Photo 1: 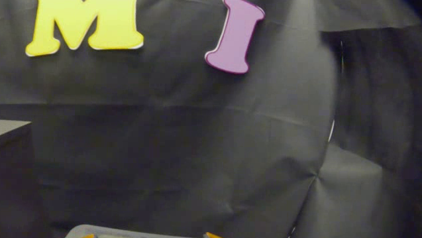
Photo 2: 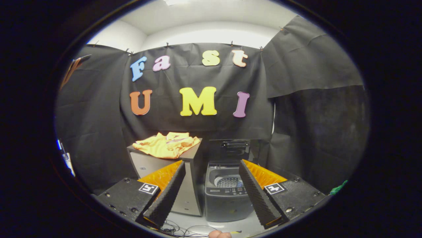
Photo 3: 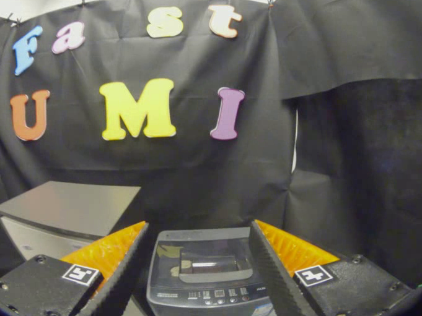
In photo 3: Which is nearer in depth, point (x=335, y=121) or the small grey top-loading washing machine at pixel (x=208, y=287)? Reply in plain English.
From the camera's viewpoint, the closer of point (x=335, y=121) and the small grey top-loading washing machine at pixel (x=208, y=287) is the small grey top-loading washing machine at pixel (x=208, y=287).
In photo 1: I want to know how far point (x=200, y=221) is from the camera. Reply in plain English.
Relative to the camera, point (x=200, y=221) sits at a depth of 74.1 cm.
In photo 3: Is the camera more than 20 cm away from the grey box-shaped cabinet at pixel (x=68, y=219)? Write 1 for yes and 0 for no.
1
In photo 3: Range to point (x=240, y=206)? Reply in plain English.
The z-distance from the camera to point (x=240, y=206) is 107.5 cm.
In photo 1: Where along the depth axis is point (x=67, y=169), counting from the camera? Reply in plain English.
Point (x=67, y=169) has a depth from the camera of 59.6 cm.
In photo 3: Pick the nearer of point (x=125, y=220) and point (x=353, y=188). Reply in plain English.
Of point (x=125, y=220) and point (x=353, y=188), nearest the camera position is point (x=125, y=220).
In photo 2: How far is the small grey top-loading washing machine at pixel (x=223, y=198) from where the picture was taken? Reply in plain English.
From the lens, the small grey top-loading washing machine at pixel (x=223, y=198) is about 40.9 cm away.
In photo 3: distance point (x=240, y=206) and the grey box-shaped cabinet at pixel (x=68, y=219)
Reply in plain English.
Straight-line distance, point (x=240, y=206) to the grey box-shaped cabinet at pixel (x=68, y=219): 89.0 cm.
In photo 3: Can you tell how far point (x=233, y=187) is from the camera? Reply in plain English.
Point (x=233, y=187) lies at roughly 107.2 cm from the camera.
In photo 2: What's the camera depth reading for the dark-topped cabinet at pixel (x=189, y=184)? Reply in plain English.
Looking through the camera, the dark-topped cabinet at pixel (x=189, y=184) is about 44.7 cm away.
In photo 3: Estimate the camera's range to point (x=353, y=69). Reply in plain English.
Point (x=353, y=69) has a depth from the camera of 46.6 cm.
